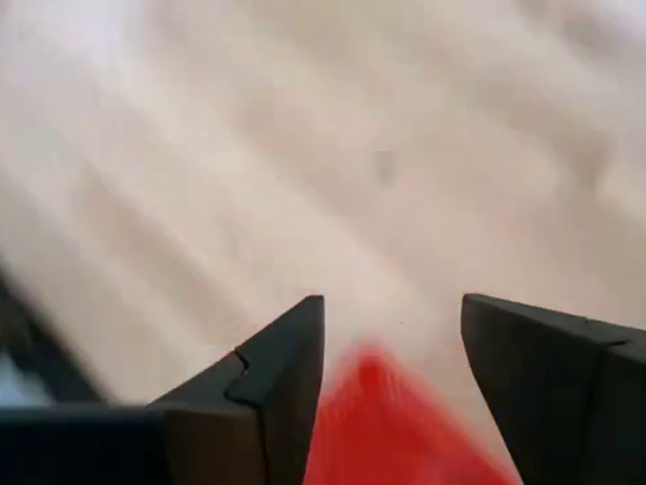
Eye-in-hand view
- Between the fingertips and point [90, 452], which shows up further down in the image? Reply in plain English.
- Point [90, 452] is further down in the image.
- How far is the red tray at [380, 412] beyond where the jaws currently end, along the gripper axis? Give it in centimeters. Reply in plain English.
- Around 12.6 cm forward.
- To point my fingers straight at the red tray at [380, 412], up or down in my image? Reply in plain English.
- Down.
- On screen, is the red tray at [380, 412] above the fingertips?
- No.
